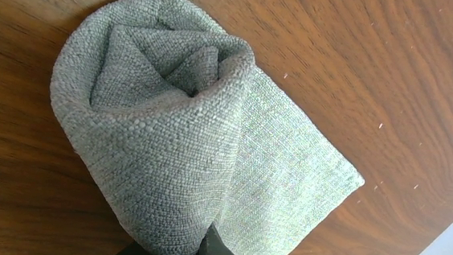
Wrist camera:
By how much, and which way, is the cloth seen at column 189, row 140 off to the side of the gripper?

0.005 metres to the right

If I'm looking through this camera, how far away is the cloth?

0.086 metres

